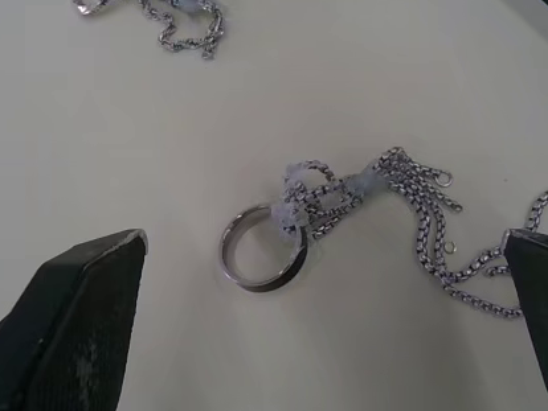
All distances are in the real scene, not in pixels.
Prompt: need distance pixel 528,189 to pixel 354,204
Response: About 1.7 inches.

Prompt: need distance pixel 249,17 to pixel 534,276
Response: About 4.4 inches.

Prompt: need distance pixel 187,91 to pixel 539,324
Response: About 4.3 inches.

